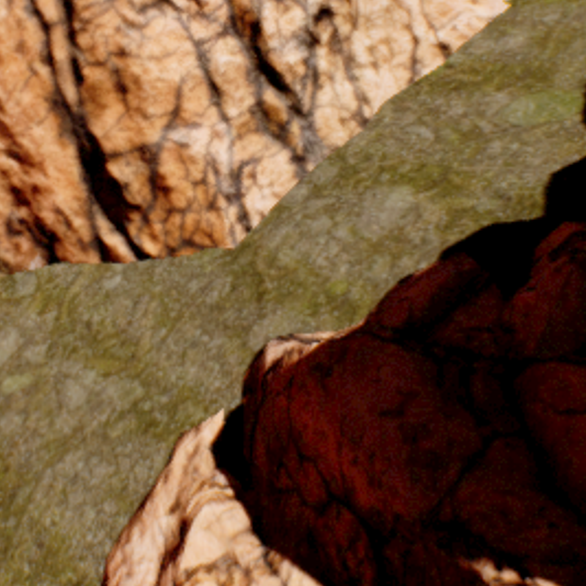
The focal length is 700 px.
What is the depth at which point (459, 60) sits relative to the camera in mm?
15401

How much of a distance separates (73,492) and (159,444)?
5.50 ft

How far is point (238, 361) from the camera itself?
12711 mm

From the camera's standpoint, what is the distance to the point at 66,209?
15.6 metres

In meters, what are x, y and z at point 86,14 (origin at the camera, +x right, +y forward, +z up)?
(-4.32, 13.58, 5.81)

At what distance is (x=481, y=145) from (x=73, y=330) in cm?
912

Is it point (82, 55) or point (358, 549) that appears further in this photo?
point (82, 55)

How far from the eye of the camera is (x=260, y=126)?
14508 millimetres

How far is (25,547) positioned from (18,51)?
31.9 feet

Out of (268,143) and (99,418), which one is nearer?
(99,418)

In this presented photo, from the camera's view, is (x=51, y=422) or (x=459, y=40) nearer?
(x=51, y=422)

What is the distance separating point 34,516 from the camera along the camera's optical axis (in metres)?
12.4

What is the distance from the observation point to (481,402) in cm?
970

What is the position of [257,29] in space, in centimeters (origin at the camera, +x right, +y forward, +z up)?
(-70, 1368, 539)

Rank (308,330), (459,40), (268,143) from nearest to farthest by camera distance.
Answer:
(308,330)
(268,143)
(459,40)

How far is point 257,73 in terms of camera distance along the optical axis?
46.1 feet

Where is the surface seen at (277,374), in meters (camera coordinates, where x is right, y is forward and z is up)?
(-0.28, 11.29, -1.16)

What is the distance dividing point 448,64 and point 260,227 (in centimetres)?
564

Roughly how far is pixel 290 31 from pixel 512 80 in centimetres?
460

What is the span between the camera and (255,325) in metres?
13.0

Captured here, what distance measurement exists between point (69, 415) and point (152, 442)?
7.05 ft

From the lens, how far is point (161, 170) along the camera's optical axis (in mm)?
14471

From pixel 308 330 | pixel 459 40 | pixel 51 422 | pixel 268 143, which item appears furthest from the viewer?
pixel 459 40
